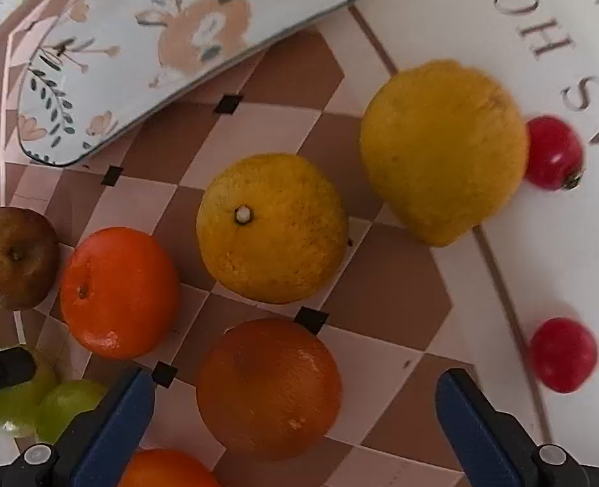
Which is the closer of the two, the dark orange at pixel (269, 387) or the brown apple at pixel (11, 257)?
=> The dark orange.
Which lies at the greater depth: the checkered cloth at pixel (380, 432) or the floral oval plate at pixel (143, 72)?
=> It would be the floral oval plate.
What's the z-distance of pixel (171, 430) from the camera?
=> 18.5 cm.
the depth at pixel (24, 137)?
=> Close to 21.3 cm.
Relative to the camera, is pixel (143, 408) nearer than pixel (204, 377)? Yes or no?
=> yes
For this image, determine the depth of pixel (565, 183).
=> I'd estimate 13.6 cm.
